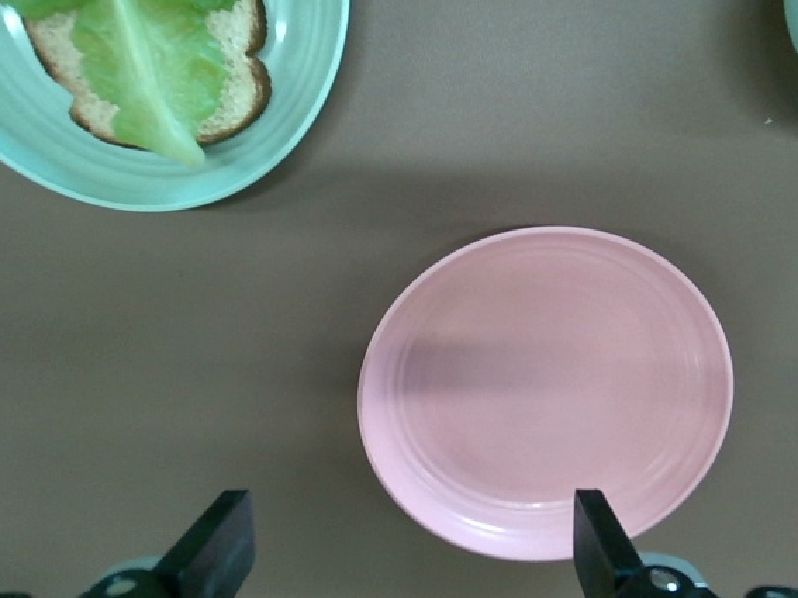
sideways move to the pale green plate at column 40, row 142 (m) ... left: 0.184
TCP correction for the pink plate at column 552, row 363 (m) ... right: 0.068, up: 0.012
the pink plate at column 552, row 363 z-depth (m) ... 0.304
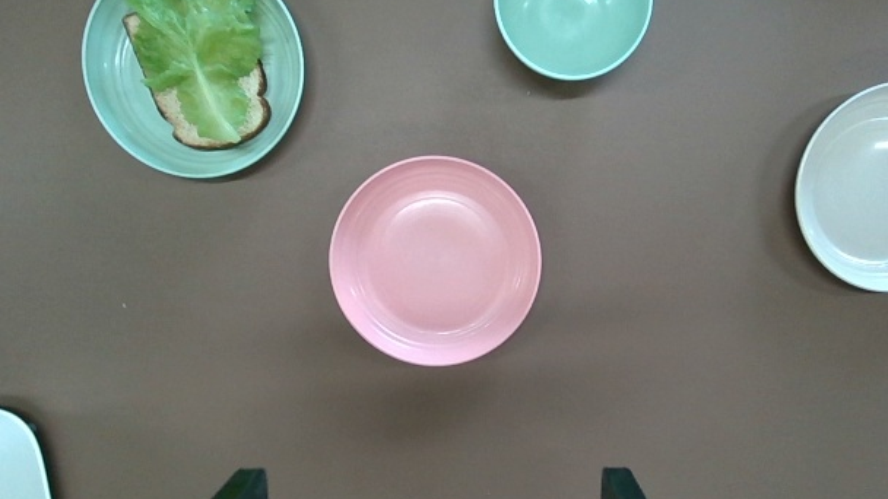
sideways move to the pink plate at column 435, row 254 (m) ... left: 0.025
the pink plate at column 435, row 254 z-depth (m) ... 0.550
